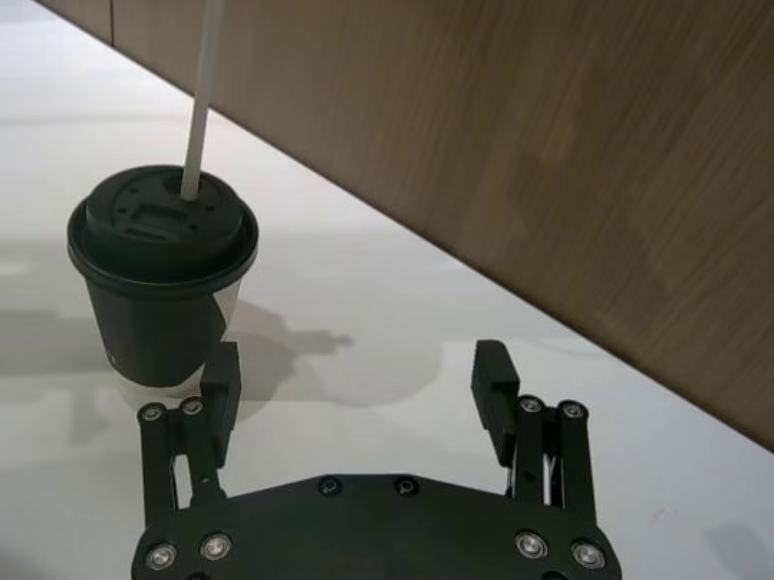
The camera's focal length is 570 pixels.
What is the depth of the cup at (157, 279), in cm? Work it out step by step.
True span ≈ 8.2 cm
Edge pixels: (92, 304), (256, 243)
Apparent span = √((256 - 92)² + (304 - 243)²) = 175 px
Distance = focal length × true span / apparent span = 570 × 8.2 / 175 = 26.7 cm
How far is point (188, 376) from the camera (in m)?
0.298
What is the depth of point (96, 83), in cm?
58.0
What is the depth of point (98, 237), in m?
0.250
